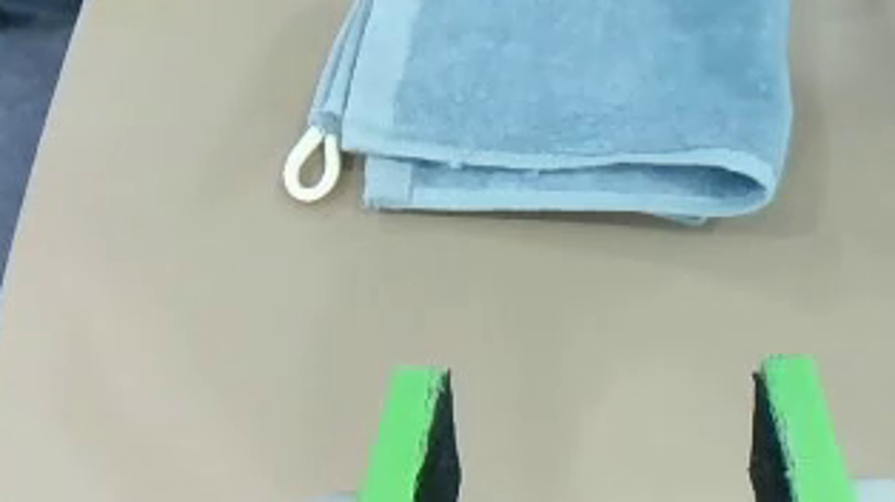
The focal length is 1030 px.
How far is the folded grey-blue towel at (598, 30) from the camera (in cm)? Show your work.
Physical span ≈ 19.7 cm
Edges: (347, 21), (788, 38)
Span in pixels = √((788 - 347)² + (38 - 21)²) = 441 px
Depth = focal length × physical span / span in pixels = 1030 × 19.7 / 441 = 46.0 cm
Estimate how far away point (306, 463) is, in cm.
34.7
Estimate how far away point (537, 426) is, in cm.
36.5
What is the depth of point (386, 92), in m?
0.426
